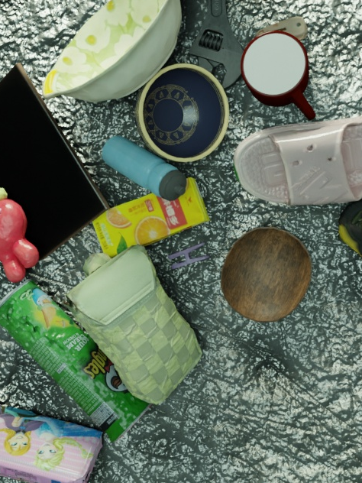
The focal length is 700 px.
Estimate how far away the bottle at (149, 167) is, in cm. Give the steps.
Edges: (103, 144), (184, 191)
True size ≈ 11.1 cm
Apparent size = √((184 - 103)² + (191 - 144)²) = 94 px
Distance = focal length · true size / apparent size = 700 · 11.1 / 94 = 82.7 cm
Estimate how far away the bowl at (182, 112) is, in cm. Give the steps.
Edges: (182, 63), (182, 163)
True size ≈ 11.9 cm
Apparent size = 163 - 63 = 100 px
Distance = focal length · true size / apparent size = 700 · 11.9 / 100 = 83.3 cm
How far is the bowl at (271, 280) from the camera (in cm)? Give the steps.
Edges: (266, 227), (266, 322)
True size ≈ 11.3 cm
Apparent size = 322 - 227 = 95 px
Distance = focal length · true size / apparent size = 700 · 11.3 / 95 = 83.3 cm
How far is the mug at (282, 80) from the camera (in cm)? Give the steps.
Edges: (256, 36), (313, 119)
True size ≈ 11.5 cm
Apparent size = √((313 - 256)² + (119 - 36)²) = 101 px
Distance = focal length · true size / apparent size = 700 · 11.5 / 101 = 79.7 cm
